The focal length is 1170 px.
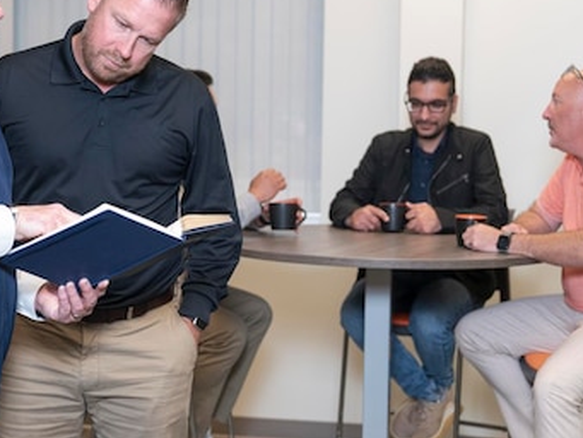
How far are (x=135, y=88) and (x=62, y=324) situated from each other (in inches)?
20.1

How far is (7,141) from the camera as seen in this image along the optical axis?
7.81 feet

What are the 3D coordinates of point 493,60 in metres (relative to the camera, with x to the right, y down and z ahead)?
(0.78, -0.61, 4.54)

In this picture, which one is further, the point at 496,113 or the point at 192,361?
the point at 496,113

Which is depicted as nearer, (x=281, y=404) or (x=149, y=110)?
(x=149, y=110)

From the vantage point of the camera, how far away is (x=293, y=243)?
3.14 m

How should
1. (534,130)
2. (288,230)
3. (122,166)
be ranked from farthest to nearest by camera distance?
(534,130) > (288,230) > (122,166)

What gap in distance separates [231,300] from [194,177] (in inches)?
63.9

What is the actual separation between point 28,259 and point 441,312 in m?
2.17

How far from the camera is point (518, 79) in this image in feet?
14.9

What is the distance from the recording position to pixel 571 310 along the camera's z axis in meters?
3.47

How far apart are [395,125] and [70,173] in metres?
2.43

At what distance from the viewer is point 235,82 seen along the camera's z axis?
4.92 m

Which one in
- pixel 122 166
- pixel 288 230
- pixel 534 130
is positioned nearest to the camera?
pixel 122 166

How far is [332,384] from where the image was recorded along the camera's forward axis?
4.86 m

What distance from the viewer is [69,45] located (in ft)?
7.97

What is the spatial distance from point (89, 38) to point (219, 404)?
6.21 ft

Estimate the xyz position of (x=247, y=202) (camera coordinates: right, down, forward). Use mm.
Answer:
(-132, -48, 3481)

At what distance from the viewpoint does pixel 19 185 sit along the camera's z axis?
93.9 inches

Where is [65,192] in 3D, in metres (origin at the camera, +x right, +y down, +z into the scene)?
(-0.46, -0.05, 2.35)

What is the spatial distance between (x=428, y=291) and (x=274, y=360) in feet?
3.96

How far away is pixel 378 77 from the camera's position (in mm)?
4658

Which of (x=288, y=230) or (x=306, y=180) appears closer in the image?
(x=288, y=230)
